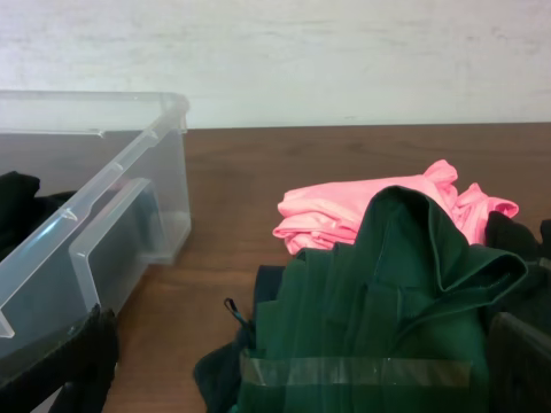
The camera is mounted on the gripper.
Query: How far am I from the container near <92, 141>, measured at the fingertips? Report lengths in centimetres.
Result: 35.8 cm
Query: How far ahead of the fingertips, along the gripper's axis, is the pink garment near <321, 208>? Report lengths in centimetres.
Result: 24.7 cm
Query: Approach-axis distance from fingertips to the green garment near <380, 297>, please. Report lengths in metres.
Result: 0.083 m
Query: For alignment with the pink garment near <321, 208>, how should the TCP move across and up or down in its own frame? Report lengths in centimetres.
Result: right: 1.7 cm / down: 7.8 cm
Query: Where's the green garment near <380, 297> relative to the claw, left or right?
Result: right
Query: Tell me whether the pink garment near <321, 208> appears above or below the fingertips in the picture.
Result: above
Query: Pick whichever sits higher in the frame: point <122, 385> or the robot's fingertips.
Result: the robot's fingertips
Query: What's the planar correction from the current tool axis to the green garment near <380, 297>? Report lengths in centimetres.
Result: right: 4.0 cm / down: 5.2 cm
